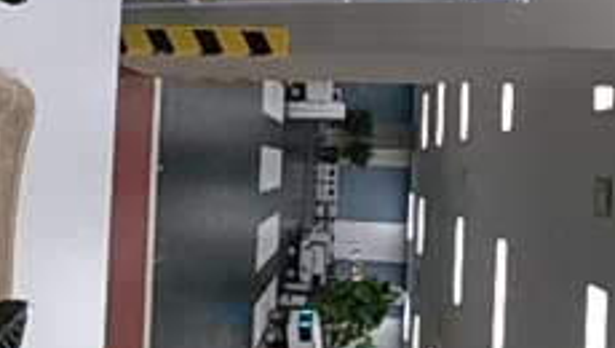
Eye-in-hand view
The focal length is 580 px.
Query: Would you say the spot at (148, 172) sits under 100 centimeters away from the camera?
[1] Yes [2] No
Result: [2]
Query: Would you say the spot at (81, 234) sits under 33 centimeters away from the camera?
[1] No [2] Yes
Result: [1]
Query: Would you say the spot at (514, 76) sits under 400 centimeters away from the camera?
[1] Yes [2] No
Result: [1]
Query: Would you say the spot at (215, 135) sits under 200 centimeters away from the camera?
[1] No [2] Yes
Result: [1]
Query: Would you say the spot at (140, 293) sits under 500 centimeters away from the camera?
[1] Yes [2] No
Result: [1]
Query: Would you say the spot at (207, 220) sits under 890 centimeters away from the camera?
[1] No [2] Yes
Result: [2]
